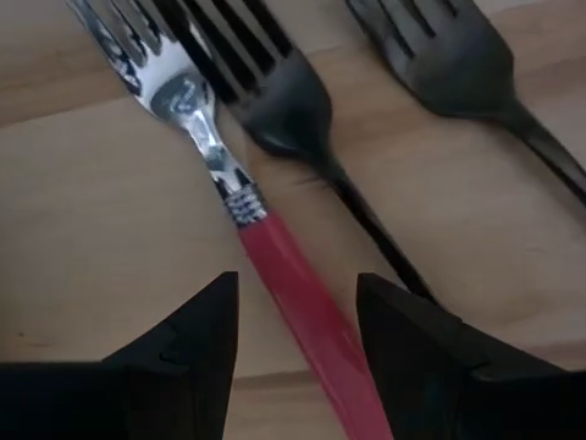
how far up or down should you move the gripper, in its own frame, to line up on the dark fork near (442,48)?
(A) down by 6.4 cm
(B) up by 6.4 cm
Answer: B
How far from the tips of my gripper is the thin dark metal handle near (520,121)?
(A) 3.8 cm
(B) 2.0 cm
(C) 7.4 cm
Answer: C
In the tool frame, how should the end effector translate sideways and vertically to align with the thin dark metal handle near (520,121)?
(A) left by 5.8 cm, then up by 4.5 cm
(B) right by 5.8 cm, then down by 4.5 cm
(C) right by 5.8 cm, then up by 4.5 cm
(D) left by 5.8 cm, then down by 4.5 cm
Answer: C
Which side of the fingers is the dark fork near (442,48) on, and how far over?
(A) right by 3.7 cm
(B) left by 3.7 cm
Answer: A
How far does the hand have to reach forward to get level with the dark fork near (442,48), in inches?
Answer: 0.8 in
